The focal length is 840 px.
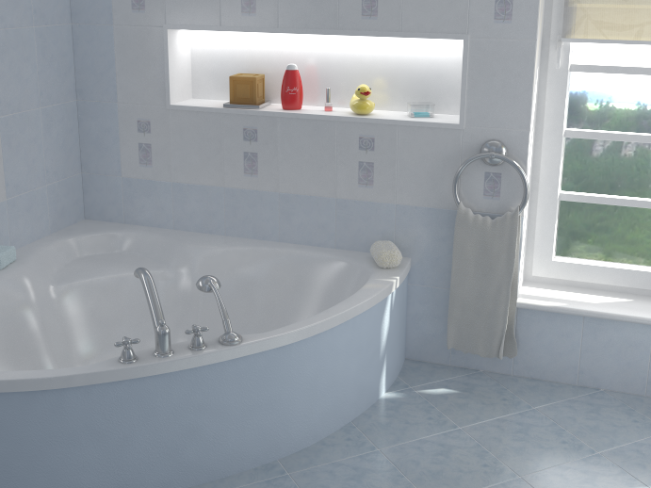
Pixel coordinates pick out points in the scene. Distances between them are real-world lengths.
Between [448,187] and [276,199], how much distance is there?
74cm

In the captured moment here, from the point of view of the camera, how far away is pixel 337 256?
3.41m

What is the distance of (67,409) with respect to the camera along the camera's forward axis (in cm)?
244

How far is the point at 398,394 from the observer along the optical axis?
324 centimetres

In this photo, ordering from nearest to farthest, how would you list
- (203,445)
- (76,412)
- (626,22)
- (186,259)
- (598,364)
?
(76,412), (203,445), (626,22), (598,364), (186,259)

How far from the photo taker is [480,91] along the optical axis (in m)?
3.10

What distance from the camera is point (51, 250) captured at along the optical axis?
3.51m

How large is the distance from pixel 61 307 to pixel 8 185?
1.78ft

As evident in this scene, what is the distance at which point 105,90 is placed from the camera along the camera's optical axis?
3.64 metres

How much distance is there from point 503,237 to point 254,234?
3.51 feet

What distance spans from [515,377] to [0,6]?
8.16 feet

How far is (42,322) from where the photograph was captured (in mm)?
3208

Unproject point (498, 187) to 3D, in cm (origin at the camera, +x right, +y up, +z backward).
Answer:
(66, 22, -319)

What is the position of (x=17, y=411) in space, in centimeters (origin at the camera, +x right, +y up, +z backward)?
(-88, -47, -241)

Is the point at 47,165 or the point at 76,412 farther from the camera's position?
the point at 47,165

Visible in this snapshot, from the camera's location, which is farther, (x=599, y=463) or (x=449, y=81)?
(x=449, y=81)

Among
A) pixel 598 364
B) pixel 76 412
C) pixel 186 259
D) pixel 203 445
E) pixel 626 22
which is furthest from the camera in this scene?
pixel 186 259

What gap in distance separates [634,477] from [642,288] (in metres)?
0.86

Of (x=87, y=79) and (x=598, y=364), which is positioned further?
(x=87, y=79)

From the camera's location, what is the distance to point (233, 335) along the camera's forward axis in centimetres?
260

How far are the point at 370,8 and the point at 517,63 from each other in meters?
0.60

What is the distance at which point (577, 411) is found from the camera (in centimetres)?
313

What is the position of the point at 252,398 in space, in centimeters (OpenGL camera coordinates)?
(-23, -49, -268)
